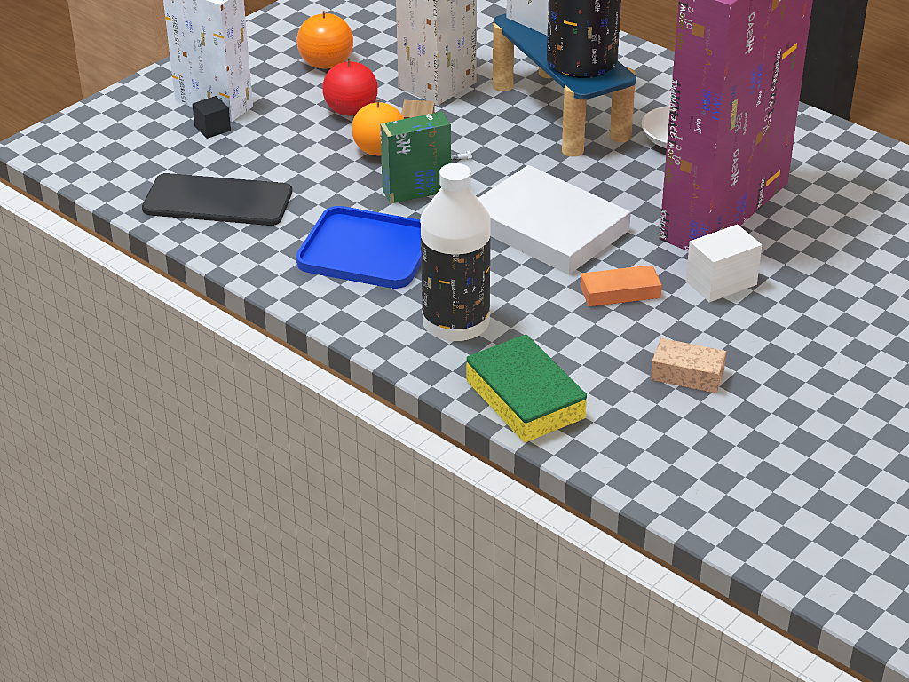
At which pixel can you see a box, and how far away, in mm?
(552, 218), 1927 mm

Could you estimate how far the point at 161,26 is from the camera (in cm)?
329.0

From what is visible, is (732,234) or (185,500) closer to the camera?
(185,500)

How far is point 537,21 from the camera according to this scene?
2.12m

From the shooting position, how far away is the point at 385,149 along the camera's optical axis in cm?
196.2

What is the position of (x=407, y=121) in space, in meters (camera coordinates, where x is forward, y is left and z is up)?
(1.963, 0.052, 0.242)

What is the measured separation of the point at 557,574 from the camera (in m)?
1.09

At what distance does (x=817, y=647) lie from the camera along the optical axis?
59.83 inches

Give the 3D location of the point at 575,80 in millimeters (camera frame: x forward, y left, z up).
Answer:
(2036, -138, 298)

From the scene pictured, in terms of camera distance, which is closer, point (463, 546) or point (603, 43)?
point (463, 546)

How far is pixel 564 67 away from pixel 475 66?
0.605ft

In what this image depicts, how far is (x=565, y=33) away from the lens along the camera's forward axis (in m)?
2.00

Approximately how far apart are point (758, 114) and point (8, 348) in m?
0.84

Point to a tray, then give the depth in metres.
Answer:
(363, 247), 1.927 metres

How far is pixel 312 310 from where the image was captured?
6.055ft

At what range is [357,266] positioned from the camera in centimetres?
189.9

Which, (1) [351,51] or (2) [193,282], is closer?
(2) [193,282]

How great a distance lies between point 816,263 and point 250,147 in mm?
667

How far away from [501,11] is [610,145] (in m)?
0.35
